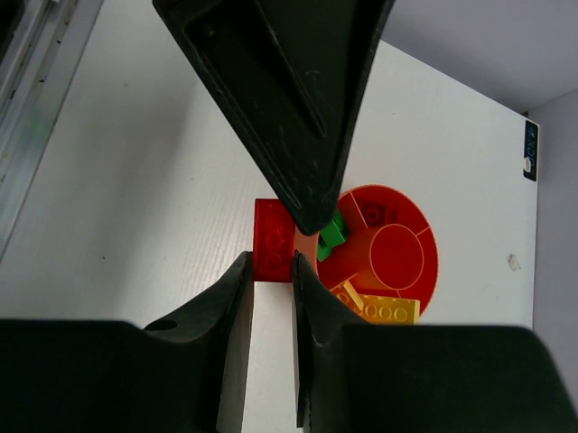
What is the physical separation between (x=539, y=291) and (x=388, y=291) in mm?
382

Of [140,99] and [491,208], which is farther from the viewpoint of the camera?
[491,208]

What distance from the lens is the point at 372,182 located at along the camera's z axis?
47.6cm

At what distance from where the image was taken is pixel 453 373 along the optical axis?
0.101ft

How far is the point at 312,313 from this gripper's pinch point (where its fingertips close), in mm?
66

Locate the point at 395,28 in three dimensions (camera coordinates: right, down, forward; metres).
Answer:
(0.164, -0.299, 0.541)

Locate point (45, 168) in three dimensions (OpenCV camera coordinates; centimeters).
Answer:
(-23.1, -5.1, 33.2)

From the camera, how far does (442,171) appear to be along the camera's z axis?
20.87 inches

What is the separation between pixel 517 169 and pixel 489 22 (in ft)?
0.797

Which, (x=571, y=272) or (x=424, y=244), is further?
(x=571, y=272)

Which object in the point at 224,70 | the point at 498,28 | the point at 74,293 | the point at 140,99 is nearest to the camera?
the point at 224,70

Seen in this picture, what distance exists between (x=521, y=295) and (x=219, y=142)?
1.705ft

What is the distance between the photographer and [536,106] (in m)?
0.655

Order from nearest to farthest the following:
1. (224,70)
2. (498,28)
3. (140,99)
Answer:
(224,70) < (140,99) < (498,28)

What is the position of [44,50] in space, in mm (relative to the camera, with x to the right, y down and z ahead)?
(-244, -171, 349)

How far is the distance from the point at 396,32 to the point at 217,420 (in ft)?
2.010

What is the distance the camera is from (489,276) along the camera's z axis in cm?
53.6

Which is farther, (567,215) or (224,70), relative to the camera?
(567,215)

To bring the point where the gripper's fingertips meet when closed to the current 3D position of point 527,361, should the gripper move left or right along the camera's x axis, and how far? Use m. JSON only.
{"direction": "right", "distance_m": 0.028}

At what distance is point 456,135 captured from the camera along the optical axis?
55.3 centimetres

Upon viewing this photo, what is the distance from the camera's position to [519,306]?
55.3 centimetres

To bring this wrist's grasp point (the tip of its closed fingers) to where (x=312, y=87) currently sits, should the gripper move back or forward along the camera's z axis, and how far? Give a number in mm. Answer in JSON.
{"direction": "back", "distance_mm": 38}

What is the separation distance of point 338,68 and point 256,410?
36.8 cm

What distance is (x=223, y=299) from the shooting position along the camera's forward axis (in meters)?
0.093

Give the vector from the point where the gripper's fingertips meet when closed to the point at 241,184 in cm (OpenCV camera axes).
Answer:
(-4.8, -5.9, 25.5)

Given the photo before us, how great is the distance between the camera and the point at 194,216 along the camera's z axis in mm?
380

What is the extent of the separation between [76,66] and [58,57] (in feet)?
0.058
